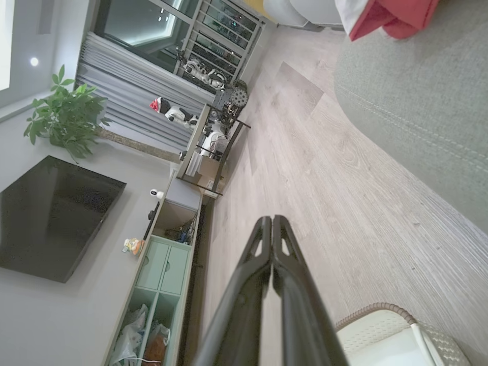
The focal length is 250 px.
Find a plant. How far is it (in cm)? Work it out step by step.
Pixel: (68, 117)
Edges: (51, 143), (90, 86)
Size in the image = √((90 - 51)² + (143 - 86)²) = 69 px
True size ≈ 76.0 cm
Depth = focal length × true size / size in the image = 250 × 76.0 / 69 = 275.4 cm
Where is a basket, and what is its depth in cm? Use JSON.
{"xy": [377, 321], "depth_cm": 41.3}
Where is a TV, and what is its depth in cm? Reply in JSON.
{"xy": [37, 218], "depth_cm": 185.1}
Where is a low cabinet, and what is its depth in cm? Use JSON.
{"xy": [163, 264], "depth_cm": 181.1}
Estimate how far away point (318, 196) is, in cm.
96.4
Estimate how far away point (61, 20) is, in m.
2.980
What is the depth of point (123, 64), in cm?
329.5
